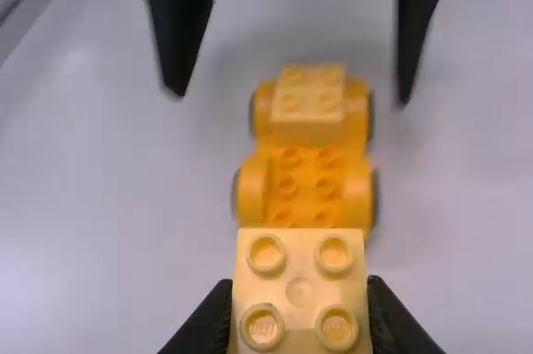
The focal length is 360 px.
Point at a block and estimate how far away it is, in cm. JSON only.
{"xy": [300, 324], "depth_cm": 8.3}
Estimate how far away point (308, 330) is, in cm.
8.3
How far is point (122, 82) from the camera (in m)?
0.242
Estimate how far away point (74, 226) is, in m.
0.184
